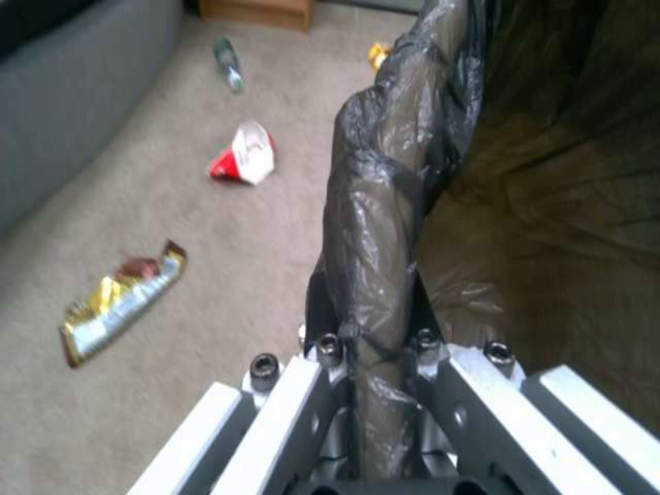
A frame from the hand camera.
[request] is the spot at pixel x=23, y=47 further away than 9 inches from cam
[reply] yes
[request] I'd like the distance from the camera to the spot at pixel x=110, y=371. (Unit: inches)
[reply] Looks like 18.1 inches.
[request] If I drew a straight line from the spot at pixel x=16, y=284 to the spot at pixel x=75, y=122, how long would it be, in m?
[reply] Close to 0.253 meters.
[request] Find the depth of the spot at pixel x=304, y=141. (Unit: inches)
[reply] It's roughly 31.6 inches from the lens.
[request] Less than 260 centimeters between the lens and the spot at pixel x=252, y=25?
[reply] yes
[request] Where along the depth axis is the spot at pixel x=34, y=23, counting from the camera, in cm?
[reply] The camera is 54.5 centimeters from the spot at pixel x=34, y=23.
